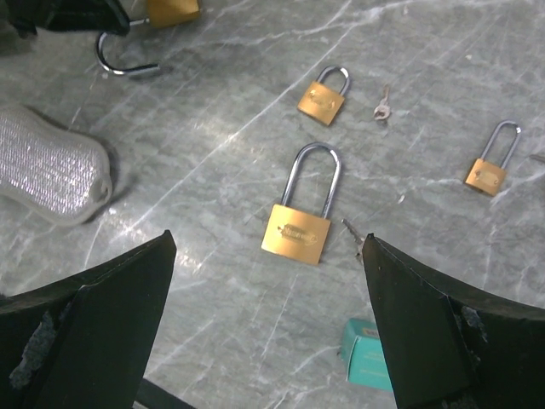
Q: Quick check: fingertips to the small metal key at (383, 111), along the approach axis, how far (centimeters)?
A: 20 cm.
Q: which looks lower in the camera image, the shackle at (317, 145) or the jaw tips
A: The jaw tips.
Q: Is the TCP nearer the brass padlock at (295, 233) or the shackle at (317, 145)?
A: The brass padlock.
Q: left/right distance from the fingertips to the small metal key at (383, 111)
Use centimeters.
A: 11 cm to the right.
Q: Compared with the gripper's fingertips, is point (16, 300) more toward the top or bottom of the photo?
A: Bottom.
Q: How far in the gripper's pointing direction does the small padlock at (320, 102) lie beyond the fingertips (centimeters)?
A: 20 cm.
